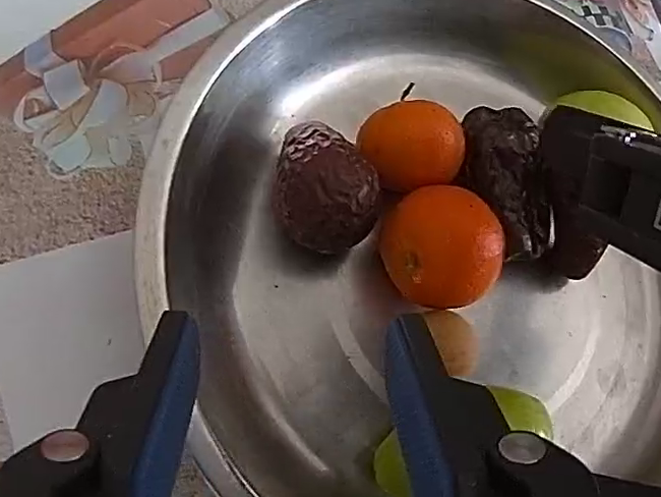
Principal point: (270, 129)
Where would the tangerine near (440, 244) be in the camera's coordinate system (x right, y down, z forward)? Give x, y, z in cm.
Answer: (4.6, 2.4, 18.1)
